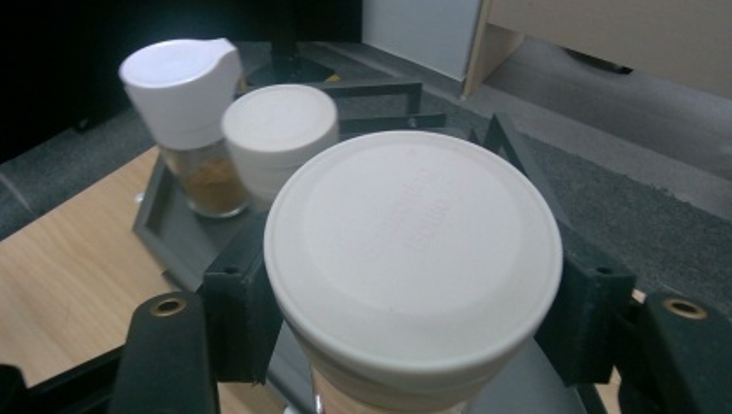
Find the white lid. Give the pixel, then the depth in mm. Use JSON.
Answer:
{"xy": [411, 250], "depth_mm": 72}

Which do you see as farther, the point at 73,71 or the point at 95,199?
the point at 73,71

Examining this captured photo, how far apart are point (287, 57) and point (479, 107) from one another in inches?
35.66

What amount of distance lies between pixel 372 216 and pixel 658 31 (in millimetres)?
1538

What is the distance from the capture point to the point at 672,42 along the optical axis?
1.166 m

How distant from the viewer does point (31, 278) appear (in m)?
0.457

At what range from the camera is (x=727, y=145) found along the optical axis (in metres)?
1.562

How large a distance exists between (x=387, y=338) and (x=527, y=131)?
1.765m

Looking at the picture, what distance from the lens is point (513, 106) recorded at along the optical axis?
175.8 cm

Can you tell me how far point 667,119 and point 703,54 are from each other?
2.082 ft

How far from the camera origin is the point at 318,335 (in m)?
0.062

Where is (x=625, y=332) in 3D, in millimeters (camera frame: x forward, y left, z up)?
(69, -48, -23)

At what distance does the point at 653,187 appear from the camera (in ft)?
4.696

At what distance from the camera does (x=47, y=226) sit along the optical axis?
0.506 meters

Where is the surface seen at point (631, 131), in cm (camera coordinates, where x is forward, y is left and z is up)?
(162.7, -115.9, 32.8)

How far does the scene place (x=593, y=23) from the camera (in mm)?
1286

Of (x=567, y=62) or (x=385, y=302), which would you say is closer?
(x=385, y=302)

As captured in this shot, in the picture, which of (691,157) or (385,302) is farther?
(691,157)
